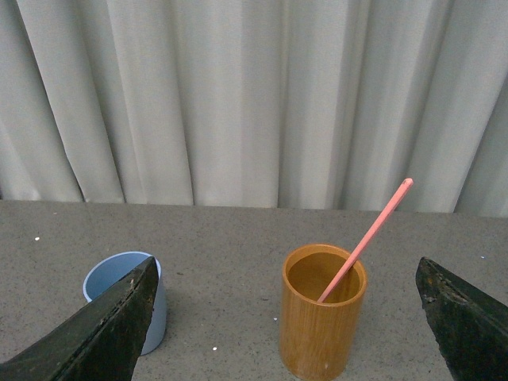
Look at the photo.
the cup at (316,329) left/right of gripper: Right
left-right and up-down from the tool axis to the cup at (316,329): Right: 5cm / down: 19cm
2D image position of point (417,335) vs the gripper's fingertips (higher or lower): Lower
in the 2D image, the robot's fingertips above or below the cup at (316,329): Above
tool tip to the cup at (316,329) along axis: 12cm
